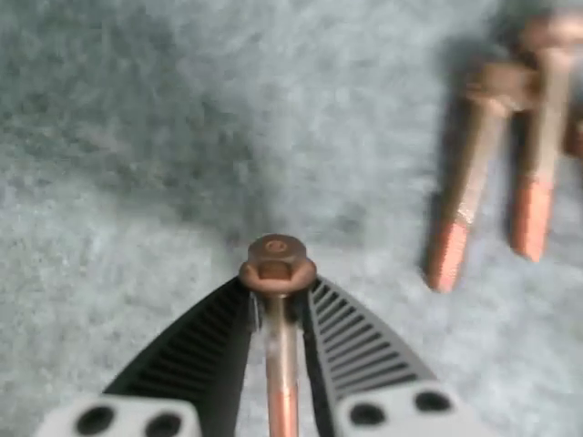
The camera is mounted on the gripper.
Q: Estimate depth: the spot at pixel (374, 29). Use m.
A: It's about 0.110 m away.
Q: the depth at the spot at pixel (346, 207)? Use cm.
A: That's 13.1 cm.
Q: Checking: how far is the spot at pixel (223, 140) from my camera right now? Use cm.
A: It's 12.3 cm away.
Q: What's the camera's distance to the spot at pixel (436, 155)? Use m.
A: That's 0.123 m.
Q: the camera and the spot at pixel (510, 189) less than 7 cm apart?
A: nope
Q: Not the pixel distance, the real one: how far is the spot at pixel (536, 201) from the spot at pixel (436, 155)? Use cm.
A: Best guess: 3.2 cm.
